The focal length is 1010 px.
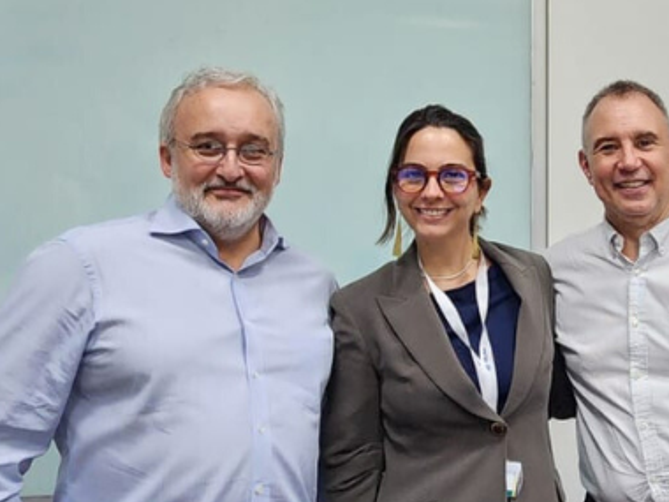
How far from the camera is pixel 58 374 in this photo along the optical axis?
5.49ft

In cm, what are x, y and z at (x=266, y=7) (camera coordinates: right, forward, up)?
(-16, 268, 63)

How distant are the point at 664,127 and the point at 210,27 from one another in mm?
1277

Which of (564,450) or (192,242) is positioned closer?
(192,242)

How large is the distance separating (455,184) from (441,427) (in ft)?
1.32

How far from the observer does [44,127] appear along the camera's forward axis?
8.69 feet

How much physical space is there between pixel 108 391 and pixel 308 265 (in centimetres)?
40

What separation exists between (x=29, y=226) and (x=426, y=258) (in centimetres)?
126

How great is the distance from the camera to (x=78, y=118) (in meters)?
2.65

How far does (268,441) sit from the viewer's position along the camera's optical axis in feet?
5.55

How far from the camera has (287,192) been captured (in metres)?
2.68

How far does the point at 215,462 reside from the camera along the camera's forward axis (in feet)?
5.48

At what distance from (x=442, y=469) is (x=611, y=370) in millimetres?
411

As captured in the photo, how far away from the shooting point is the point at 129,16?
2652 mm

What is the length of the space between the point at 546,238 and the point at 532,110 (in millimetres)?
353

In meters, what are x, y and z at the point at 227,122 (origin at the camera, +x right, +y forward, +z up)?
(-0.17, 1.72, 0.21)

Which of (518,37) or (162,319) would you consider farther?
(518,37)

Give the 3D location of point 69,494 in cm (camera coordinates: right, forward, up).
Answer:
(-41, 174, -39)

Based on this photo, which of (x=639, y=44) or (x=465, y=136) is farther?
(x=639, y=44)

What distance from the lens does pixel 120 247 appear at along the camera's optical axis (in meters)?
1.74

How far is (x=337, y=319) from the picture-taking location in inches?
70.5
